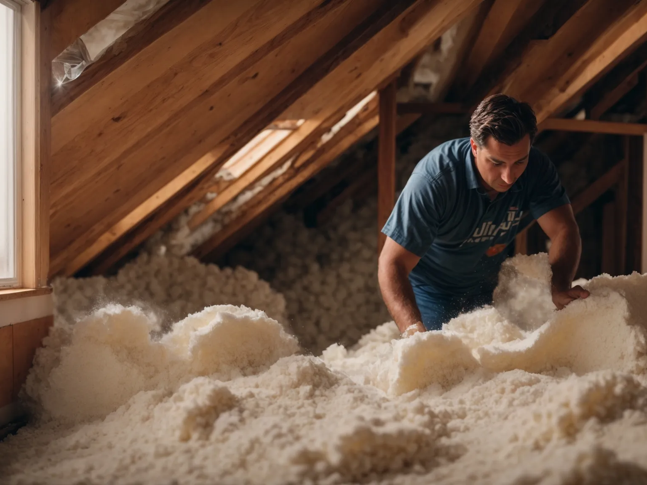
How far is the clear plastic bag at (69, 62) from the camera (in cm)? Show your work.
Opposite edges: (52, 79), (87, 49)
Actual size ≈ 10.7 cm
Apparent size = √((87 − 52)² + (79 − 49)²) = 46 px
Focal length ≈ 600 px
Distance = focal length × actual size ÷ apparent size = 600 × 10.7 ÷ 46 = 139.6 cm
